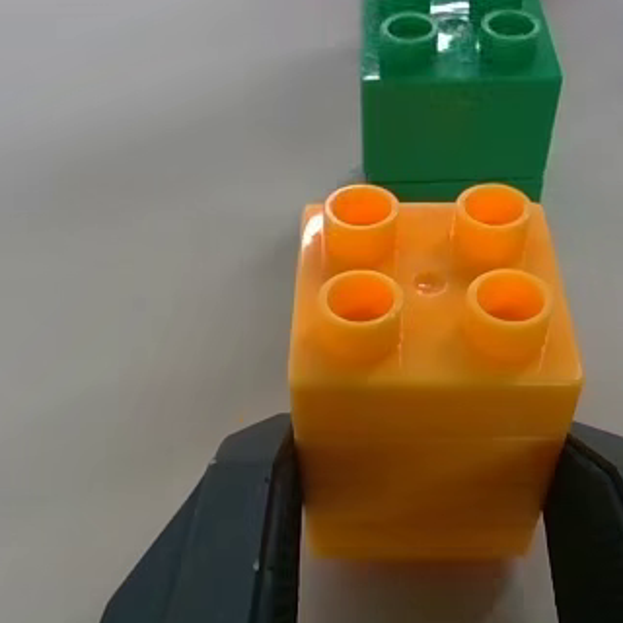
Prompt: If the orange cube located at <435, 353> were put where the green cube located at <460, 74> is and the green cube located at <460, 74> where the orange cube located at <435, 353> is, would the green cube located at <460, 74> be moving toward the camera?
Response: Yes

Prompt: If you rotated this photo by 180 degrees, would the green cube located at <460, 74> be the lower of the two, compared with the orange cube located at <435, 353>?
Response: Yes

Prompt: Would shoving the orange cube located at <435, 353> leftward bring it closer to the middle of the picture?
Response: Yes

